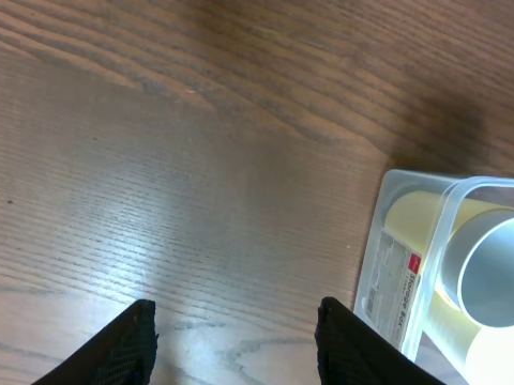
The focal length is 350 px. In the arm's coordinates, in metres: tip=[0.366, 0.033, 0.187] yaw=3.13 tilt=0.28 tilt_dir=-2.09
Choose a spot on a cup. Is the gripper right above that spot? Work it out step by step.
Cup: at (505, 258)
Where the gripper would land: (194, 182)
Gap right in the picture ≈ 0.206 m
Gap up in the picture ≈ -0.039 m
Picture right, in the arm's axes = (cos(yaw), sin(yaw)) = (cos(3.13), sin(3.13)) = (-1.000, 0.012)
Picture up, in the arm's axes = (-sin(yaw), cos(yaw)) = (-0.012, -1.000)
Move = gap right × picture right + gap up × picture up = 0.206 × (-1.000, 0.012) + (-0.039) × (-0.012, -1.000) = (-0.206, 0.041) m
Goal = tip + move = (0.366, 0.033) + (-0.206, 0.041) = (0.160, 0.074) m
Distance to move = √((-0.206)² + 0.041²) = 0.210 m
Lined up (within 0.02 m)? 0.210 ≥ 0.02, so no
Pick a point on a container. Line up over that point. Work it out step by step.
Container: at (455, 203)
Where the gripper would land: (194, 182)
Gap right in the picture ≈ 0.150 m
Gap up in the picture ≈ 0.005 m (measured in the arm's xy plane; from this camera angle, the point appears below the landing spot)
Picture right, in the arm's axes = (cos(yaw), sin(yaw)) = (cos(3.13), sin(3.13)) = (-1.000, 0.012)
Picture up, in the arm's axes = (-sin(yaw), cos(yaw)) = (-0.012, -1.000)
Move = gap right × picture right + gap up × picture up = 0.150 × (-1.000, 0.012) + 0.005 × (-0.012, -1.000) = (-0.150, -0.003) m
Goal = tip + move = (0.366, 0.033) + (-0.150, -0.003) = (0.216, 0.030) m
Distance to move = √((-0.150)² + (-0.003)²) = 0.150 m
Lined up before the move (within 0.02 m)? 0.150 ≥ 0.02, so no
